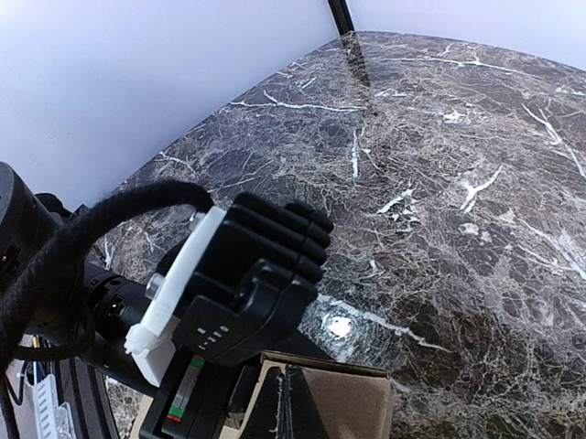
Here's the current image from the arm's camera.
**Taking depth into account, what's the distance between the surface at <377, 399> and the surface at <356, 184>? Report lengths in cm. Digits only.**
22.8

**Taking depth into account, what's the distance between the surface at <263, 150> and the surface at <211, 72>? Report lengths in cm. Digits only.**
28.9

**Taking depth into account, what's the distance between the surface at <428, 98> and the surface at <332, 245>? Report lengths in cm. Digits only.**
24.1

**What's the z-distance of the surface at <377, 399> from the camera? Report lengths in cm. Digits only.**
8.8

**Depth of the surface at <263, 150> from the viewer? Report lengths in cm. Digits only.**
39.7

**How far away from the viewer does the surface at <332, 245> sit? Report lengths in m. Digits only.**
0.256

